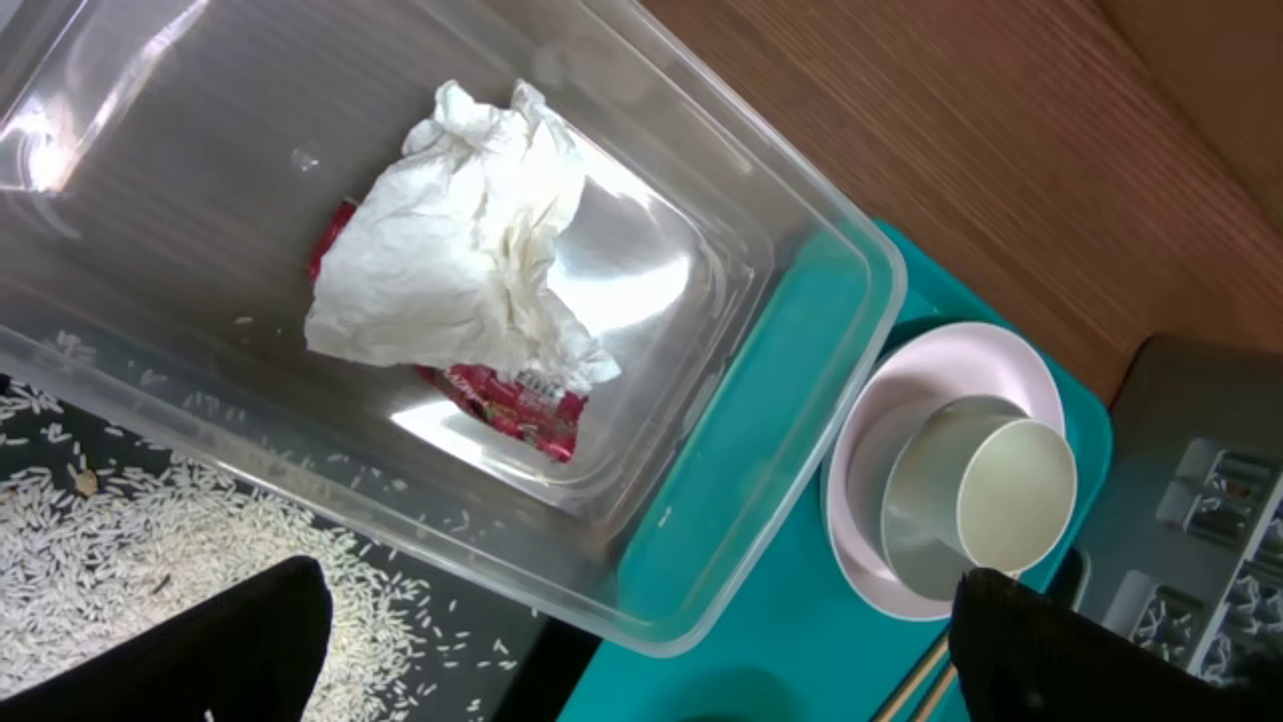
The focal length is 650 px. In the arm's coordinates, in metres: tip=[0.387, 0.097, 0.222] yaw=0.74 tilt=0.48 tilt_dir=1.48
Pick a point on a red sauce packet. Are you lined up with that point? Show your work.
Red sauce packet: pixel (528, 410)
Going straight down, the gripper lands at: (478, 383)
Gap right in the image ≈ 0.020 m
Gap up in the image ≈ -0.013 m
Image right, in the arm's axes = (cos(yaw), sin(yaw)) = (cos(0.74), sin(0.74)) = (0.738, 0.674)
Image up, in the arm's axes = (-sin(yaw), cos(yaw)) = (-0.674, 0.738)
Move = gap right × image right + gap up × image up = 0.020 × (0.738, 0.674) + (-0.013) × (-0.674, 0.738) = (0.024, 0.004) m
New position = tip + move = (0.387, 0.097) + (0.024, 0.004) = (0.411, 0.101) m
Length of the move = √(0.024² + 0.004²) = 0.024 m
Lined up (within 0.02 m)? 0.024 ≥ 0.02, so no
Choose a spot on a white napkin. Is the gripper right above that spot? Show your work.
White napkin: pixel (434, 297)
Going straight down, the gripper lands at: (478, 383)
Gap right in the image ≈ -0.017 m
Gap up in the image ≈ 0.035 m
Image right, in the arm's axes = (cos(yaw), sin(yaw)) = (cos(0.74), sin(0.74)) = (0.738, 0.674)
Image up, in the arm's axes = (-sin(yaw), cos(yaw)) = (-0.674, 0.738)
Move = gap right × image right + gap up × image up = -0.017 × (0.738, 0.674) + 0.035 × (-0.674, 0.738) = (-0.036, 0.014) m
New position = tip + move = (0.387, 0.097) + (-0.036, 0.014) = (0.351, 0.111) m
Length of the move = √((-0.036)² + 0.014²) = 0.039 m
Lined up (within 0.02 m)? 0.039 ≥ 0.02, so no
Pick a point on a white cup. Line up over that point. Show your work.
White cup: pixel (983, 490)
Going straight down, the gripper lands at: (478, 383)
Gap right in the image ≈ 0.228 m
Gap up in the image ≈ -0.057 m
Image right, in the arm's axes = (cos(yaw), sin(yaw)) = (cos(0.74), sin(0.74)) = (0.738, 0.674)
Image up, in the arm's axes = (-sin(yaw), cos(yaw)) = (-0.674, 0.738)
Move = gap right × image right + gap up × image up = 0.228 × (0.738, 0.674) + (-0.057) × (-0.674, 0.738) = (0.207, 0.112) m
New position = tip + move = (0.387, 0.097) + (0.207, 0.112) = (0.594, 0.209) m
Length of the move = √(0.207² + 0.112²) = 0.235 m
Lined up before moving (within 0.02 m)? 0.235 ≥ 0.02, so no
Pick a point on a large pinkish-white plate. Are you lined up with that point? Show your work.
Large pinkish-white plate: pixel (969, 359)
Going straight down, the gripper lands at: (478, 383)
Gap right in the image ≈ 0.295 m
Gap up in the image ≈ -0.006 m, ignoring height (the point only appears above the landing spot because of the viewpoint)
Image right, in the arm's axes = (cos(yaw), sin(yaw)) = (cos(0.74), sin(0.74)) = (0.738, 0.674)
Image up, in the arm's axes = (-sin(yaw), cos(yaw)) = (-0.674, 0.738)
Move = gap right × image right + gap up × image up = 0.295 × (0.738, 0.674) + (-0.006) × (-0.674, 0.738) = (0.222, 0.194) m
New position = tip + move = (0.387, 0.097) + (0.222, 0.194) = (0.609, 0.291) m
Length of the move = √(0.222² + 0.194²) = 0.295 m
Lined up (within 0.02 m)? 0.295 ≥ 0.02, so no
